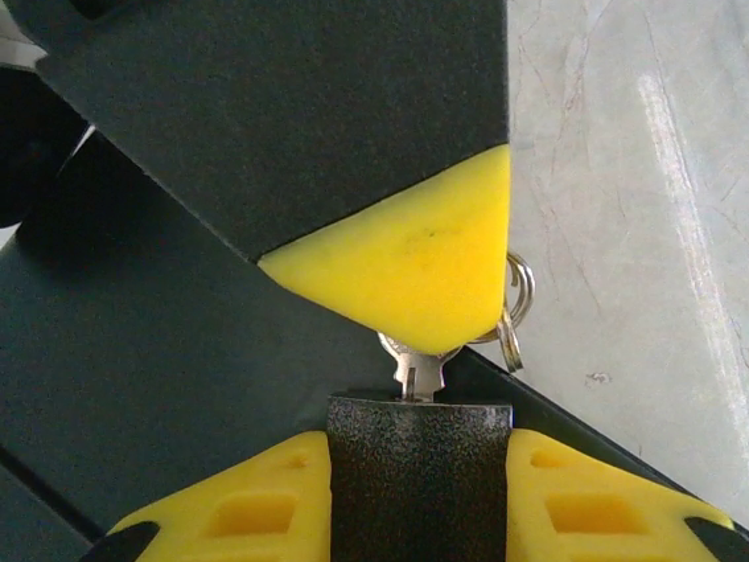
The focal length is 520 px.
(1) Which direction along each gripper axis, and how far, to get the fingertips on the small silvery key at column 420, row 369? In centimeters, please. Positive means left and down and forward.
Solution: +0.0, -1.3, +1.0
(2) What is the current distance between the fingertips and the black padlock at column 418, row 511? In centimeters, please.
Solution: 1.1
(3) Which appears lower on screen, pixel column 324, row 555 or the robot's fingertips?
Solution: pixel column 324, row 555
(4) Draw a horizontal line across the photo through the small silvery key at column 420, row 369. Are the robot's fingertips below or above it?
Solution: below
